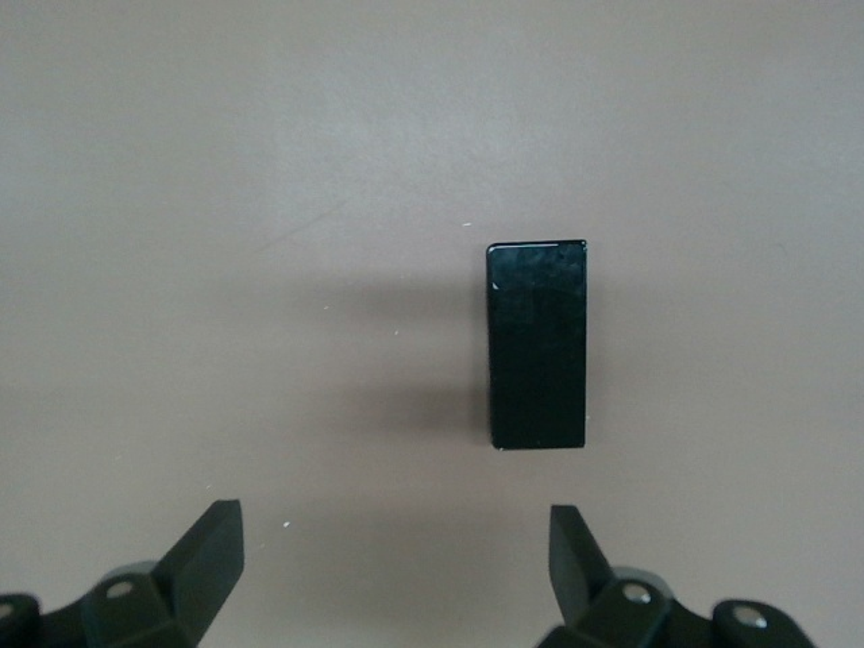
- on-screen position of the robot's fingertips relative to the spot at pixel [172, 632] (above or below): above
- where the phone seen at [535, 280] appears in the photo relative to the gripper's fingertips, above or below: above
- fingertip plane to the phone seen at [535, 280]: 21.8 cm
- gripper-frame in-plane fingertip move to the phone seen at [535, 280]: 8.4 cm to the right; 6.8 cm up
